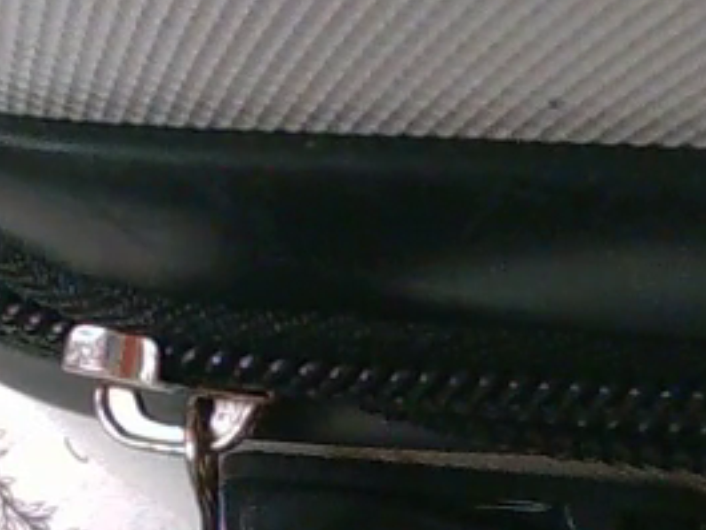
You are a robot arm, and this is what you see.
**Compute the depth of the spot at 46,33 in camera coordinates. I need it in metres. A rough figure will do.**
0.07m

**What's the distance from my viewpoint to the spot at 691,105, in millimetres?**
67mm

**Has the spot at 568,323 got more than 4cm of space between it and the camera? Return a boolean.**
True

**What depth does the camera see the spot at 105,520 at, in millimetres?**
171mm

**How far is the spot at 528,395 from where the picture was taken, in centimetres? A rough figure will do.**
8cm

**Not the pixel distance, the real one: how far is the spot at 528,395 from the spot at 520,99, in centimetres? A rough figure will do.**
2cm

